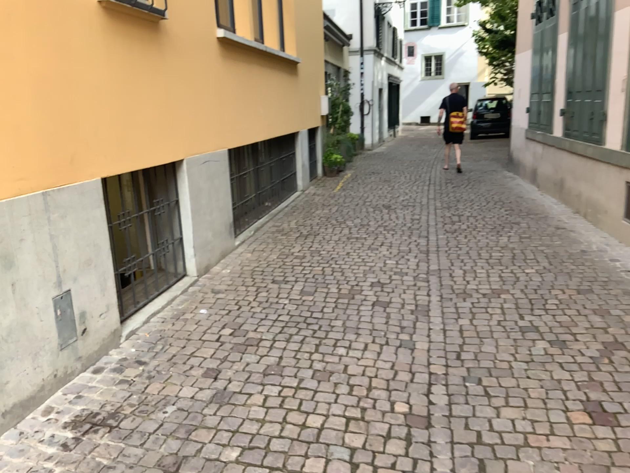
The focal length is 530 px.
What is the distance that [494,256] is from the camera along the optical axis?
4.91 m

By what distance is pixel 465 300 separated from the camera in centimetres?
392

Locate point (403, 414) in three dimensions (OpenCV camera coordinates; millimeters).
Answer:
(456, 860, 2564)

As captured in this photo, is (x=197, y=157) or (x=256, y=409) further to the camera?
(x=197, y=157)

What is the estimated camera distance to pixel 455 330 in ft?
11.3

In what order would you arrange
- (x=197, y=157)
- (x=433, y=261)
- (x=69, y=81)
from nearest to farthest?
(x=69, y=81) < (x=197, y=157) < (x=433, y=261)

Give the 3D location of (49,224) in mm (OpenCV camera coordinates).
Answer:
(-1315, -63, 2664)

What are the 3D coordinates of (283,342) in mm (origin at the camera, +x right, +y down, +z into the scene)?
(-167, 662, 3311)

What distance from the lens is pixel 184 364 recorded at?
305 cm

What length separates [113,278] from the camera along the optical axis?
3270 millimetres

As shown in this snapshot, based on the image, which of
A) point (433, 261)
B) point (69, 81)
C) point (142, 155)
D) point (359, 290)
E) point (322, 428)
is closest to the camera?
point (322, 428)

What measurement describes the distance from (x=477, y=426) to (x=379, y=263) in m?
2.50

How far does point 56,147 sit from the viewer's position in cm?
271

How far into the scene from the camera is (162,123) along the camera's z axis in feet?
12.7

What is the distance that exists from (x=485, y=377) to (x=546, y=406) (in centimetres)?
36

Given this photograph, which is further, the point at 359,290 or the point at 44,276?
the point at 359,290

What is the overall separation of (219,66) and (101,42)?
6.26 ft

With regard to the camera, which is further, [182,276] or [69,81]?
[182,276]

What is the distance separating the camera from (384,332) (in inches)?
136

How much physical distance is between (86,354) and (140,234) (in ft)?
3.40

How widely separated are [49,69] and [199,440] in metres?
1.96

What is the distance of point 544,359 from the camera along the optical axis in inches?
118

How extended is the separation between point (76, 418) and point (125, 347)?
0.74m
